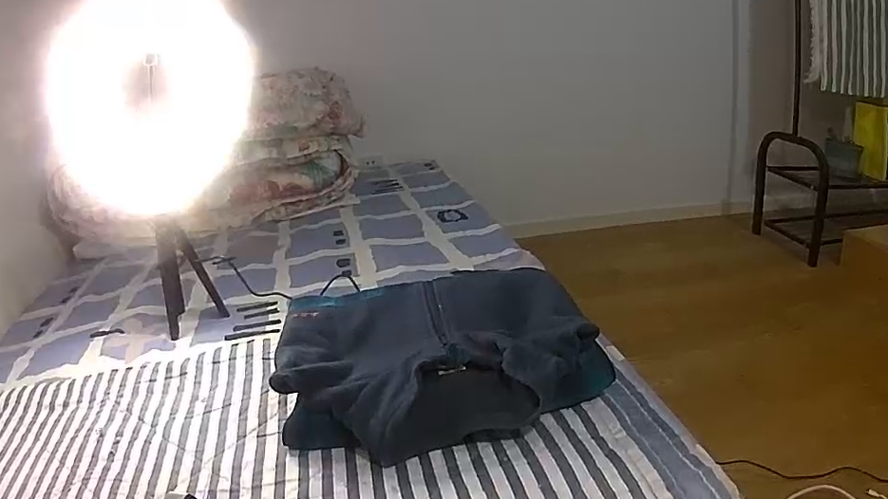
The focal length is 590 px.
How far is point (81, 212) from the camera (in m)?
1.158
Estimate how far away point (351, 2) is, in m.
1.526
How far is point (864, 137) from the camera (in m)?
1.688
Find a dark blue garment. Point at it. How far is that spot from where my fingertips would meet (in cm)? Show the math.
Where the fingertips would meet: pixel (456, 481), depth ≈ 12.9 cm
Dark blue garment: pixel (415, 368), depth ≈ 50.3 cm
Ahead = object depth − fingertip depth = 50.3 − 12.9 = 37.4 cm
Right of the fingertips ≈ -3.2 cm
Down from the fingertips ≈ 0.5 cm
Distance = √(ahead² + right² + down²) = √(37.4² + (-3.2)² + 0.5²) = 37.5 cm
